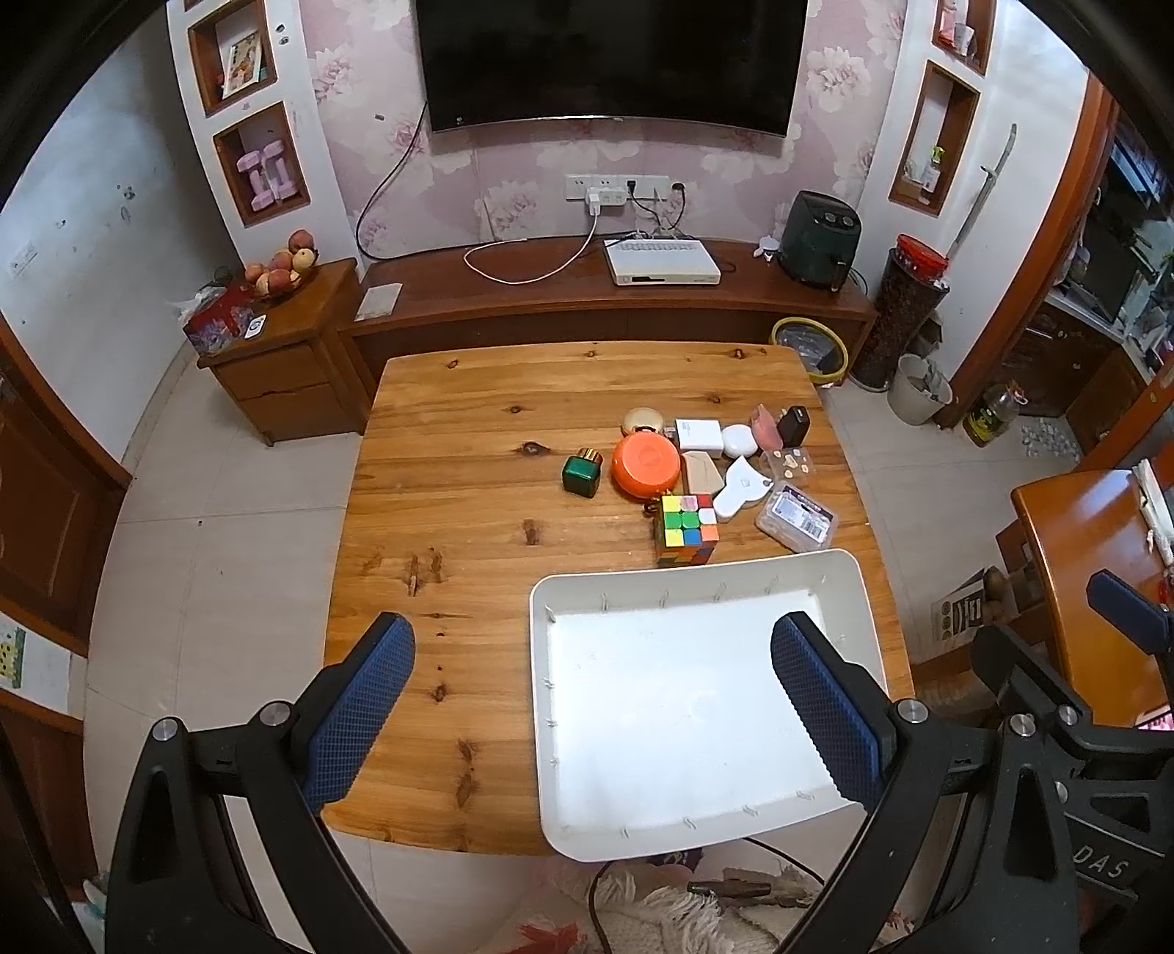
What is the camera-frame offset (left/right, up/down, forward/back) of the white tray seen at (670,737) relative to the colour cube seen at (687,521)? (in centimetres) left: 2.0; down: 20.0; back: 5.9
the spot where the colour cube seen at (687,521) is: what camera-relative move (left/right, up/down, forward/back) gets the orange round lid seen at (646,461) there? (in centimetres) right: 3.4; down: 6.1; back: 5.2
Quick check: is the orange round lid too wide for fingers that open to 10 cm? no
